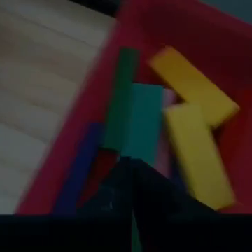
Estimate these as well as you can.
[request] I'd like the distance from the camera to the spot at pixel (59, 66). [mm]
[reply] 205 mm or so.
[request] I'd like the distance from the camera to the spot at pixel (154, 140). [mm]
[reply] 160 mm or so.
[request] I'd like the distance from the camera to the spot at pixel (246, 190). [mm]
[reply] 153 mm or so.
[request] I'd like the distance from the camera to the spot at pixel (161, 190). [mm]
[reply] 73 mm or so.
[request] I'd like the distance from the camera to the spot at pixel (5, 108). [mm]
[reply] 195 mm or so.
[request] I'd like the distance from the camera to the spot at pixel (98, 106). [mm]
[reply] 175 mm or so.
